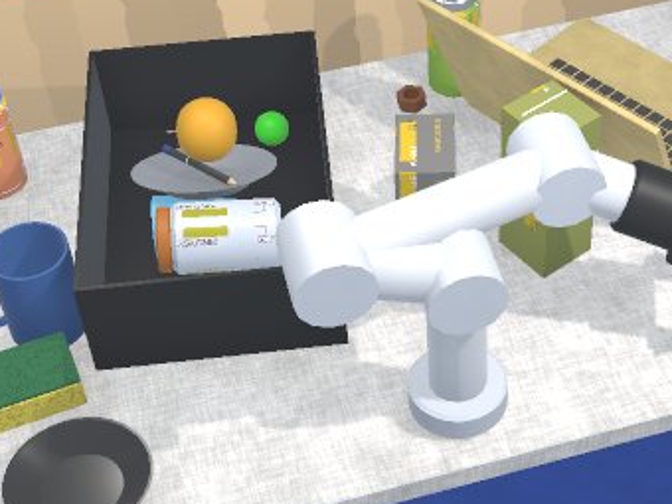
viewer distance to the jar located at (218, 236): 1.47 meters
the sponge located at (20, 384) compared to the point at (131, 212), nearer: the sponge located at (20, 384)
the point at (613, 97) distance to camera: 1.73 meters
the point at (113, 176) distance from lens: 1.71 meters
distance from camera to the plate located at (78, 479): 1.41 meters
